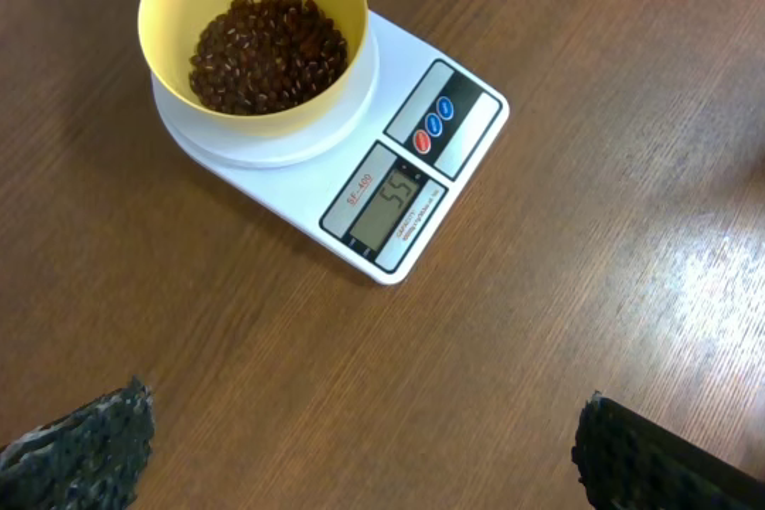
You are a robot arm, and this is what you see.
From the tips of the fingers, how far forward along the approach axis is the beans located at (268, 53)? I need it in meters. 0.231 m along the approach axis.
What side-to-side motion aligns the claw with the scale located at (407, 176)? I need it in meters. About 0.022 m to the right, I think.
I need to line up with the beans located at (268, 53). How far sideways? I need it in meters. About 0.063 m to the left, I think.
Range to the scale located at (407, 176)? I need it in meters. It's about 0.293 m away.
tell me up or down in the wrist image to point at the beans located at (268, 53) That's a move up.
